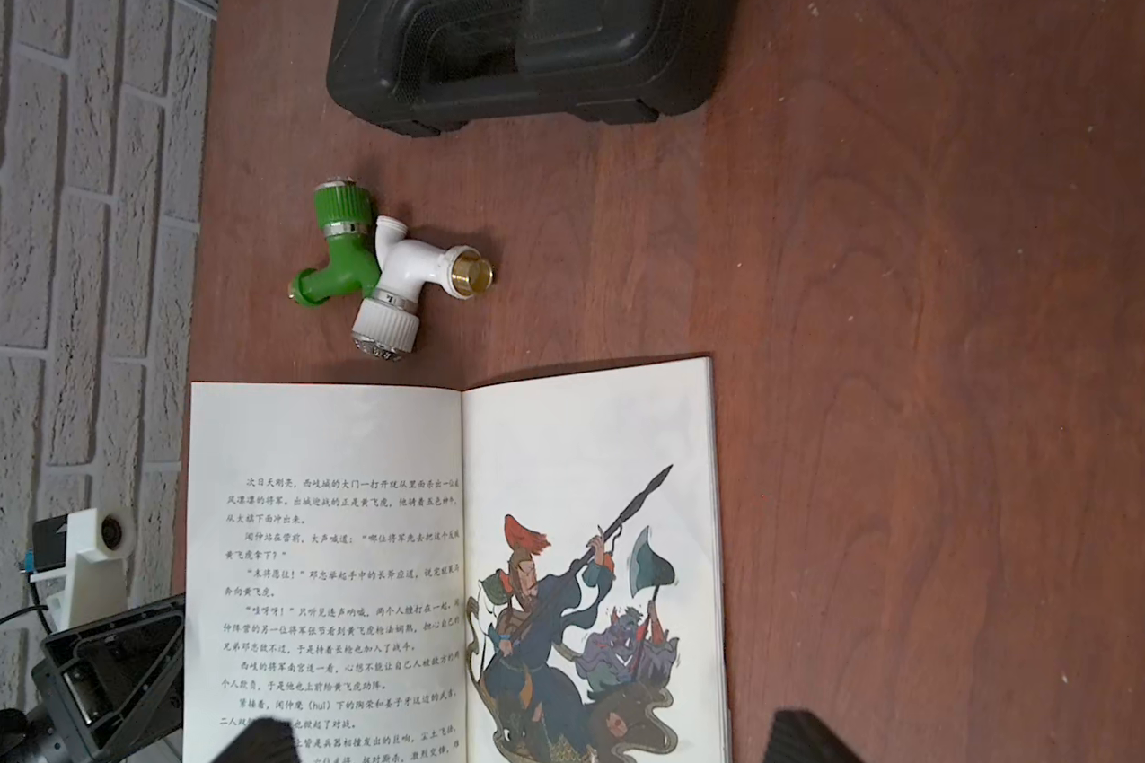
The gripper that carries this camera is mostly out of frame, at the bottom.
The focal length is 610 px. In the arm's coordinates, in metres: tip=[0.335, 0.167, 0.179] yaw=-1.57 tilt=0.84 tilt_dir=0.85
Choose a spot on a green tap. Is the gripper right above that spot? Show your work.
Green tap: pixel (339, 198)
Where the gripper would land: (839, 574)
Error right in the image ≈ -0.304 m
Error up in the image ≈ 0.198 m
Image right, in the arm's axes = (cos(yaw), sin(yaw)) = (cos(-1.57), sin(-1.57)) = (0.001, -1.000)
Image up, in the arm's axes = (-sin(yaw), cos(yaw)) = (1.000, 0.001)
Move = error right · image right + error up · image up = -0.304 · (0.001, -1.000) + 0.198 · (1.000, 0.001) = (0.198, 0.304) m
Target = tip + move = (0.335, 0.167) + (0.198, 0.304) = (0.533, 0.471) m
Length of the move = √(0.198² + 0.304²) = 0.363 m
Lined up (within 0.02 m)? 0.363 ≥ 0.02, so no
